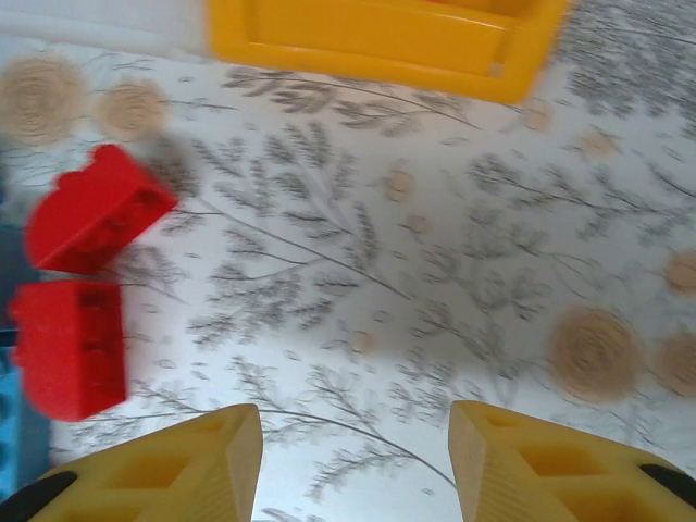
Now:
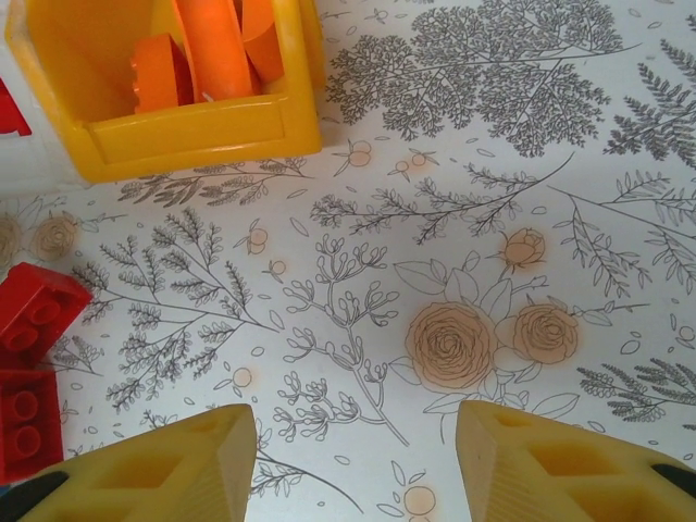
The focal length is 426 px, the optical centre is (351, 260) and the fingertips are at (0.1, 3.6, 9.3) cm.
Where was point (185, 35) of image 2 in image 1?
out of view
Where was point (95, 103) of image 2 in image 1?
out of view
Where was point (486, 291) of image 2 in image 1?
[641, 308]
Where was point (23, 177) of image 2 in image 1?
[126, 24]
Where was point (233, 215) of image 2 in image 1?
[372, 147]
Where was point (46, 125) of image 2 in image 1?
out of view
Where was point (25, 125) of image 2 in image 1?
out of view
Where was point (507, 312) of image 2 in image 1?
[657, 335]
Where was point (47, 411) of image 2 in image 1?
[113, 333]
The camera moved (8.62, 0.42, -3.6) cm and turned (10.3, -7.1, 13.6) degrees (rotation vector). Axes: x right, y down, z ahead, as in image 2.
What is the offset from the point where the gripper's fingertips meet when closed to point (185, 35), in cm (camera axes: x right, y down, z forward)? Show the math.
Match in image 1: out of view, so can't triangulate
Depth ≈ 22.0 cm
Right of the camera ≈ -8.7 cm
Down from the camera ≈ -11.8 cm
Offset = (right, down, depth) - fingertips = (-8.7, -11.8, 22.0) - (0.1, 3.6, 9.3) = (-8.8, -15.4, 12.7) cm
Between the fingers? no
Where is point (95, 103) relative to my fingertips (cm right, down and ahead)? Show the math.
Match in image 1: out of view, so can't triangulate
Depth ≈ 20.4 cm
Right of the camera ≈ -12.4 cm
Down from the camera ≈ -7.6 cm
Offset = (right, down, depth) - fingertips = (-12.4, -7.6, 20.4) - (0.1, 3.6, 9.3) = (-12.5, -11.2, 11.1) cm
Between the fingers? no
